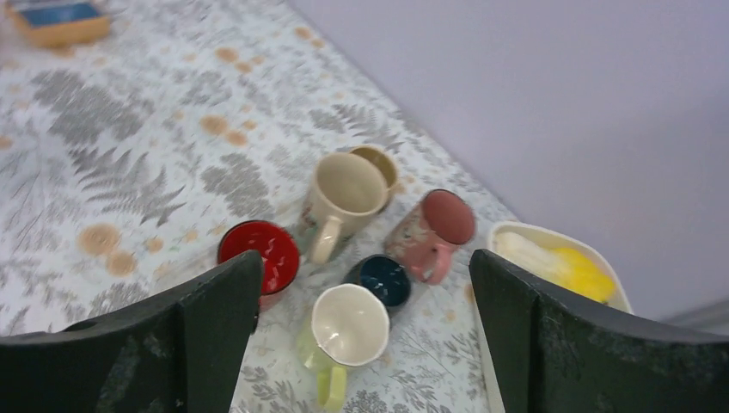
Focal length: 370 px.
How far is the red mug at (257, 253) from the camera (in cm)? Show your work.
Actual span ≈ 8.7 cm
Endpoints: (234, 226), (287, 286)
Span in pixels = sqrt((287 - 234)^2 + (286 - 226)^2) = 80 px
Distance from the camera = focal length * actual span / span in pixels = 370 * 8.7 / 80 = 40.2 cm
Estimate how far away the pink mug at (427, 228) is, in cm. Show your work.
Actual span ≈ 7.9 cm
Endpoints: (409, 213), (454, 252)
Span in pixels = sqrt((454 - 409)^2 + (252 - 213)^2) = 60 px
Distance from the camera = focal length * actual span / span in pixels = 370 * 7.9 / 60 = 48.7 cm
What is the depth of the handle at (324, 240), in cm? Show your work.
Actual span ≈ 5.5 cm
Endpoints: (314, 262), (335, 217)
Span in pixels = sqrt((335 - 314)^2 + (262 - 217)^2) = 50 px
Distance from the camera = focal length * actual span / span in pixels = 370 * 5.5 / 50 = 40.7 cm
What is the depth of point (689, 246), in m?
0.59
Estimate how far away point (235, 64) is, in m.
0.68
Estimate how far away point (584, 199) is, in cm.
66.0
